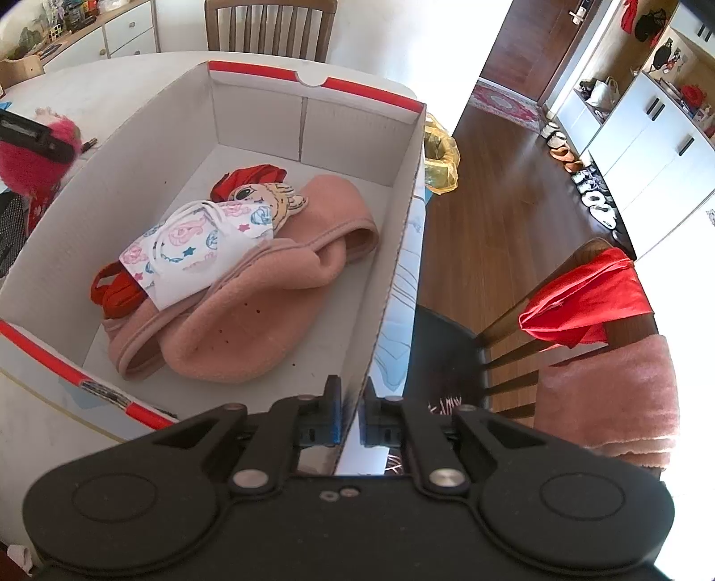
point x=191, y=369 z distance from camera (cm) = 18.0
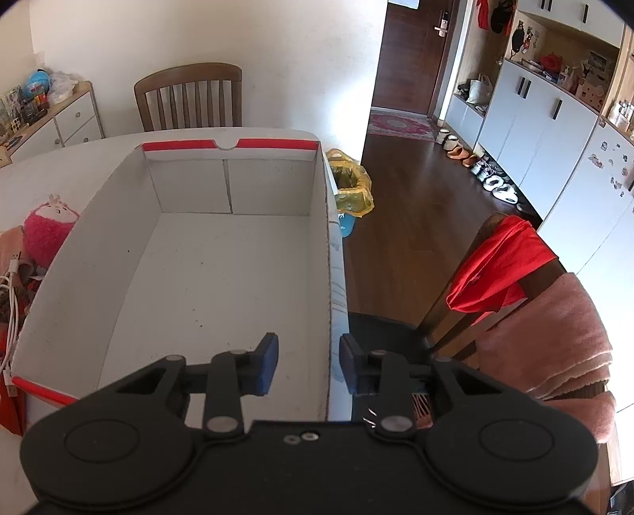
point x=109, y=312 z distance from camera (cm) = 24.0
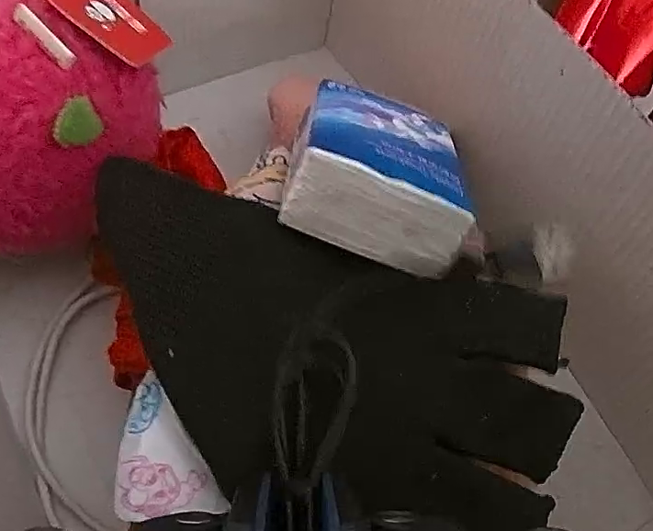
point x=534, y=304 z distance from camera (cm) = 19.1
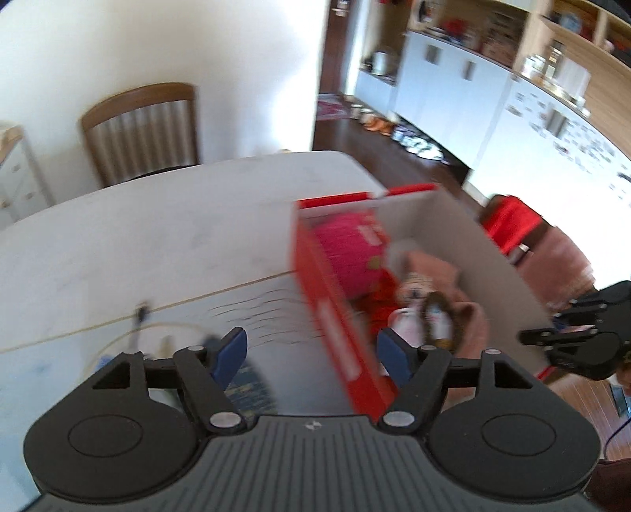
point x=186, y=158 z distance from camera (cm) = 106.1
